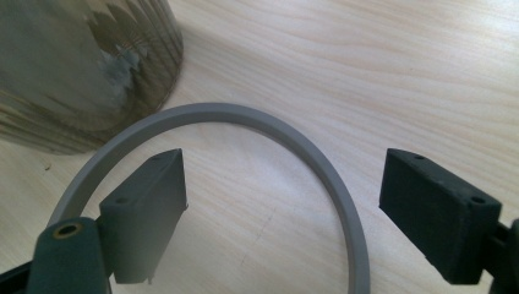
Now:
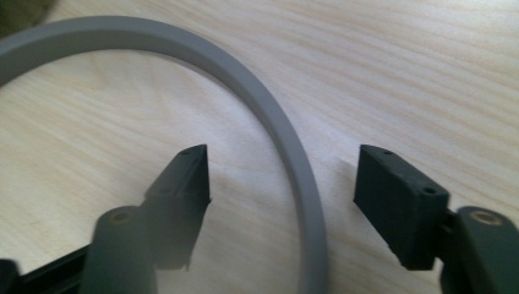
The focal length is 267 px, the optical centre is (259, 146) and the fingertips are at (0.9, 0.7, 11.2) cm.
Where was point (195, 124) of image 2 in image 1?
[273, 176]
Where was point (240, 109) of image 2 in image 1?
[304, 167]
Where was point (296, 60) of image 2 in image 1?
[343, 134]
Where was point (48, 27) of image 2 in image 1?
[164, 113]
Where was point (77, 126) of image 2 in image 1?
[190, 174]
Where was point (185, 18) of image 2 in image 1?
[264, 102]
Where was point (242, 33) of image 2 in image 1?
[304, 114]
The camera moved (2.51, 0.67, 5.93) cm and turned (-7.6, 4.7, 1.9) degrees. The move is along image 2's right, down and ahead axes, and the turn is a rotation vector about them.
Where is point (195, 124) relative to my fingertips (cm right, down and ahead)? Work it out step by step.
Match in image 1: (273, 176)
Lens distortion: small
Without the rotation = (273, 176) rotated by (7.6, -4.7, -1.9) degrees = (251, 140)
Parallax in x = 251 - 195 = 56 px
Pixels from centre = 251 - 259 = -8 px
Depth = (focal length * move right - pixels from centre * move ahead) / parallax = (267 * 2.51 - (-8) * 5.93) / 56 = (670.17 - (-47.44)) / 56 = 717.61 / 56 = 12.8 cm
Right of the camera = (x - centre x) * depth / focal length = (195 - 259) * 12.8 / 267 = -3.1 cm
Down from the camera = (y - centre y) * depth / focal length = (124 - 146) * 12.8 / 267 = -1.1 cm
Offset = (right, down, depth) - fingertips = (-3.1, -1.1, 12.8) - (0.9, 0.7, 11.2) = (-4.0, -1.8, 1.6) cm
Would closing now pinch that exact spot? no
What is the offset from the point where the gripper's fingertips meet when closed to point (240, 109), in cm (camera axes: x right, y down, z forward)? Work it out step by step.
Match in image 1: (304, 167)
Lens distortion: small
Without the rotation = (304, 167) rotated by (7.6, -4.7, -1.9) degrees = (282, 130)
Parallax in x = 282 - 240 = 42 px
Pixels from centre = 282 - 259 = 23 px
Depth = (focal length * move right - pixels from centre * move ahead) / parallax = (267 * 2.51 - 23 * 5.93) / 42 = (670.17 - 136.39) / 42 = 533.78 / 42 = 12.7 cm
Right of the camera = (x - centre x) * depth / focal length = (240 - 259) * 12.7 / 267 = -0.9 cm
Down from the camera = (y - centre y) * depth / focal length = (109 - 146) * 12.7 / 267 = -1.8 cm
Offset = (right, down, depth) - fingertips = (-0.9, -1.8, 12.7) - (0.9, 0.7, 11.2) = (-1.8, -2.5, 1.5) cm
Would closing now pinch that exact spot? no
